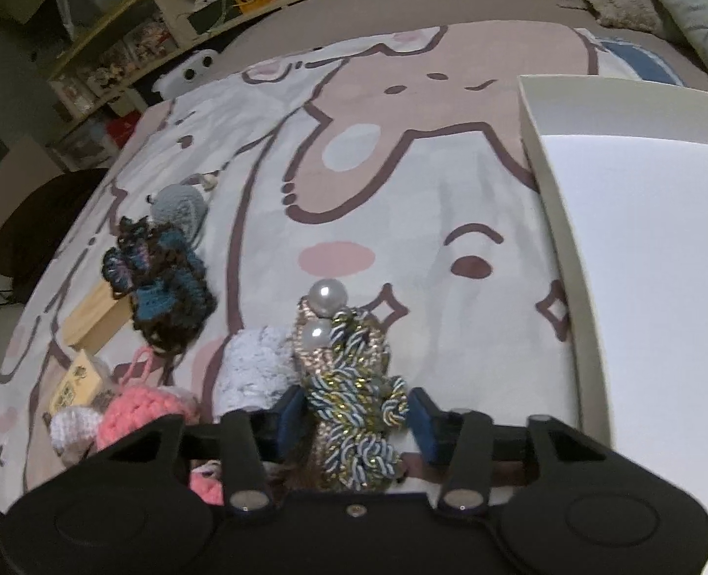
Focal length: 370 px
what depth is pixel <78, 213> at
Roughly 34.0 in from the viewpoint.
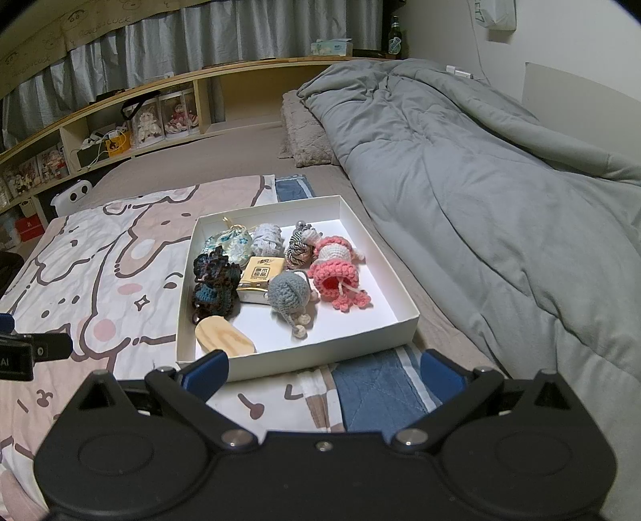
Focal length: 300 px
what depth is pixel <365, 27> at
Roughly 44.3 in from the viewpoint.
